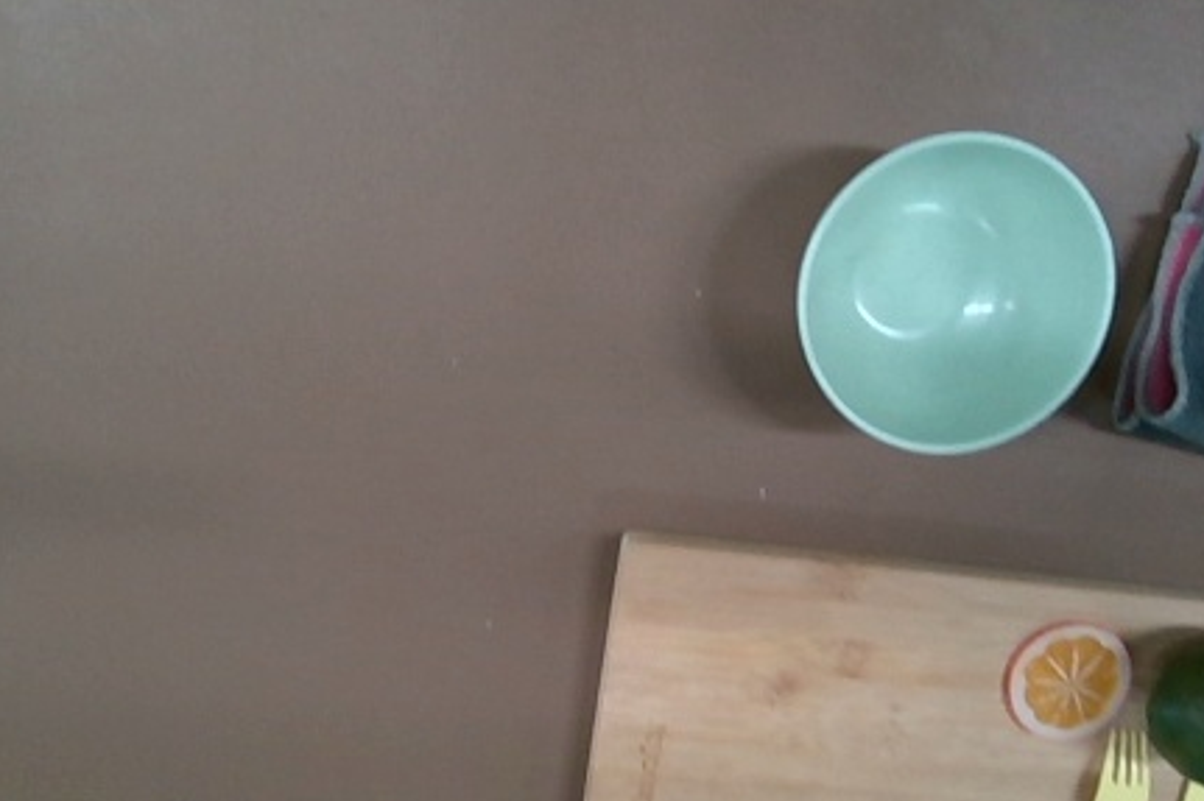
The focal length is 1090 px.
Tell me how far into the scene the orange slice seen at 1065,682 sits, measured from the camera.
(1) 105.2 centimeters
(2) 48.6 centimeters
2
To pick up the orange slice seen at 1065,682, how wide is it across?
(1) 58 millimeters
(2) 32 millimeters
1
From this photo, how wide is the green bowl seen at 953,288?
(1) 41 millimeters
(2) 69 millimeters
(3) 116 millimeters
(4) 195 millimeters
3
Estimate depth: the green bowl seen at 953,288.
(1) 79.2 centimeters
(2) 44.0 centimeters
2
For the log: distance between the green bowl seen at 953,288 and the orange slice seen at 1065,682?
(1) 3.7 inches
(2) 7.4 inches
2
